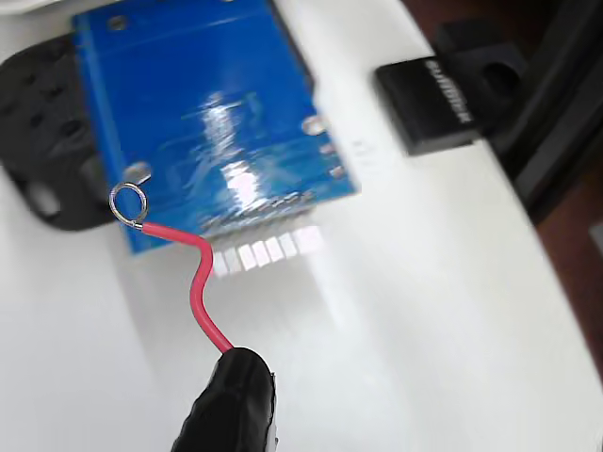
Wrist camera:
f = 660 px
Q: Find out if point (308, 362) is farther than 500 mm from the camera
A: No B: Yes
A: A
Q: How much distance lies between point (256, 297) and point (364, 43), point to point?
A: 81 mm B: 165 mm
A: B
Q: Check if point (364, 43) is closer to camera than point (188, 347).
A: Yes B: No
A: B
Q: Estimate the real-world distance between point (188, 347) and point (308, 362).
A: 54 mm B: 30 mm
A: A
